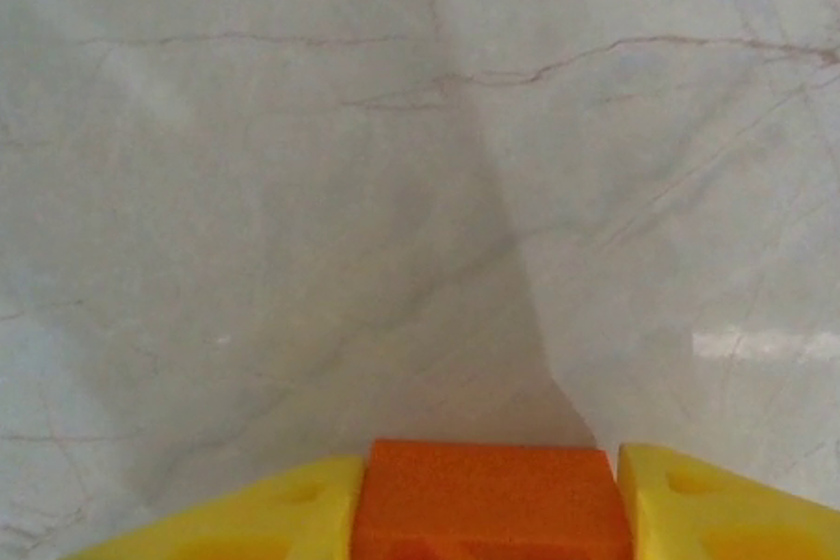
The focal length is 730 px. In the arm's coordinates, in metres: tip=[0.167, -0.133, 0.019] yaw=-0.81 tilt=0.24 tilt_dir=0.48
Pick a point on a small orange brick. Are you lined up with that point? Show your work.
Small orange brick: pixel (491, 506)
Spot straight below the gripper: (490, 490)
Error right in the image ≈ 0.000 m
Error up in the image ≈ 0.003 m
Image right, in the arm's axes = (cos(yaw), sin(yaw)) = (cos(-0.81), sin(-0.81)) = (0.689, -0.724)
Image up, in the arm's axes = (-sin(yaw), cos(yaw)) = (0.724, 0.689)
Move = error right × image right + error up × image up = 0.000 × (0.689, -0.724) + 0.003 × (0.724, 0.689) = (0.002, 0.002) m
Goal = tip + move = (0.167, -0.133) + (0.002, 0.002) = (0.169, -0.131) m
Distance to move = √(0.002² + 0.002²) = 0.003 m
Lined up (within 0.02 m)? 0.003 < 0.02, so yes
